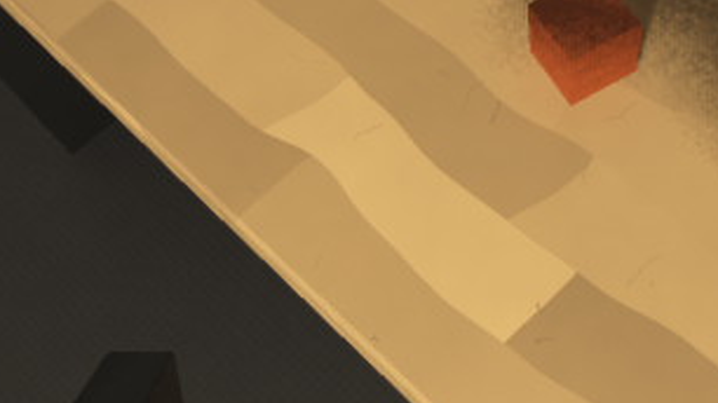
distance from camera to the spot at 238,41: 16 inches
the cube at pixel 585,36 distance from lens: 13 inches
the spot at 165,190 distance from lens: 52 inches
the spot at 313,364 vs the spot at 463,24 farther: the spot at 313,364
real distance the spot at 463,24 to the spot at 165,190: 38 inches
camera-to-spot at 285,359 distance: 46 inches
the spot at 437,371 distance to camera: 13 inches
